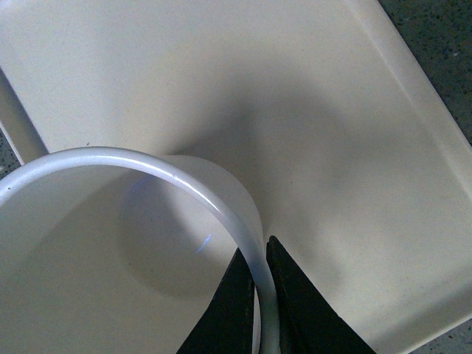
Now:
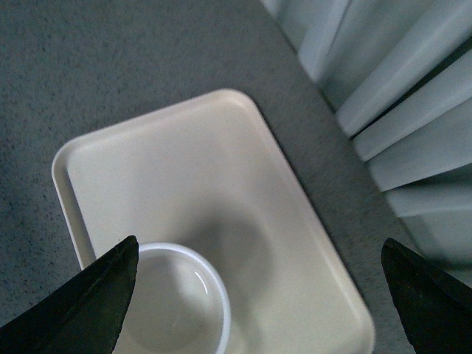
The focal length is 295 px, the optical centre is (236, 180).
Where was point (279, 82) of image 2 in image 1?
out of view
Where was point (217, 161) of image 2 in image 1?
out of view
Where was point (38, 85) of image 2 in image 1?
out of view
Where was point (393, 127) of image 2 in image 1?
out of view
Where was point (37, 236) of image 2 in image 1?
out of view
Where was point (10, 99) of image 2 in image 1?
out of view
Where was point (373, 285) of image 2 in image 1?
out of view
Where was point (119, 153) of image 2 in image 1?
out of view
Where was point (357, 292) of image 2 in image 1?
out of view
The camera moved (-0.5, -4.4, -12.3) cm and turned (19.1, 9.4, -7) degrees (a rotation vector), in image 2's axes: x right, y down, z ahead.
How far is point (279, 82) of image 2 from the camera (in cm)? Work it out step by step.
In image 1: out of view, so can't triangulate
Depth by eye ≈ 38.0 cm
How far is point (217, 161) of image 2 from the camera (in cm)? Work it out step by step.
In image 1: out of view, so can't triangulate
Depth by eye ≈ 32.5 cm
